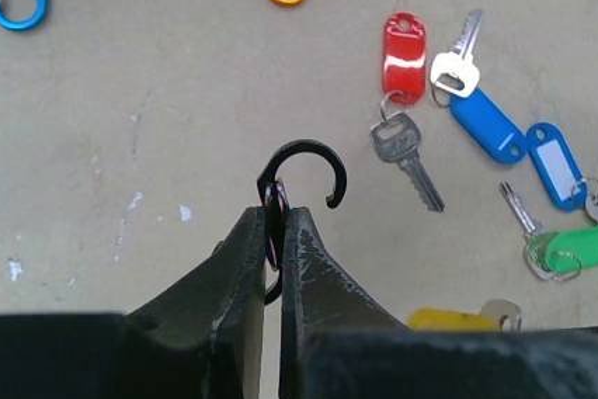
[request] In the picture, would the green-tagged key at (583, 246) be moved right or left to get to the white-headed key at (456, 70)?
[reply] Left
[request] Toward which side of the image, left or right, must the red-tagged key at (404, 56) move to be horizontally centred?
[reply] Left
[request] Along the horizontal axis of the image, is the green-tagged key at (583, 246) left or right of the bare silver key at (404, 155)?
[reply] Right
[request] Is the red-tagged key at (404, 56) too wide for the robot's fingers, which open to 10 mm? (Y/N)
[reply] Y
